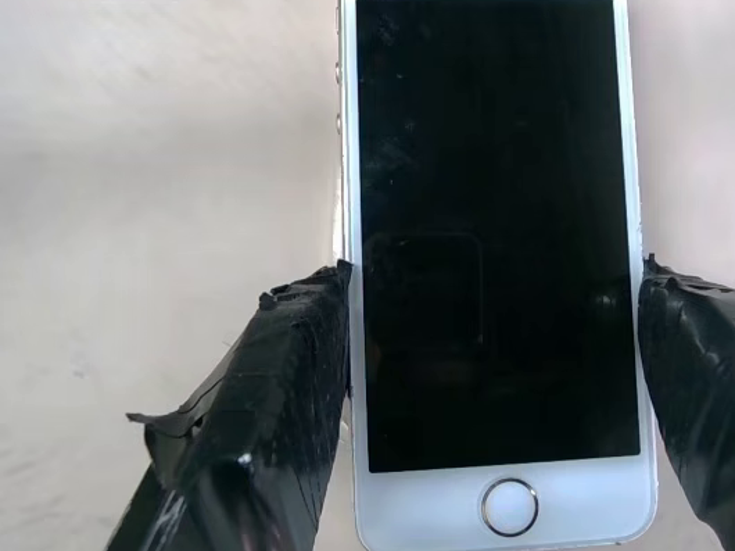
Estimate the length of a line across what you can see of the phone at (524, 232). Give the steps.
Real size ≈ 5.4 cm
Opposite edges: (342, 240), (640, 227)
Size in the image = √((640 − 342)² + (240 − 227)²) = 298 px
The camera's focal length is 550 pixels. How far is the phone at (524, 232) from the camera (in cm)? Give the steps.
Distance = focal length × real size / size in the image = 550 × 5.4 / 298 = 10.0 cm
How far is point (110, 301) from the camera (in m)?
0.107
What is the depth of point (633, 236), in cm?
10.0
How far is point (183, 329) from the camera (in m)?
0.108
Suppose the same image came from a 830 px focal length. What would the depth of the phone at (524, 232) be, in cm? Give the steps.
Distance = focal length × real size / size in the image = 830 × 5.4 / 298 = 15.0 cm
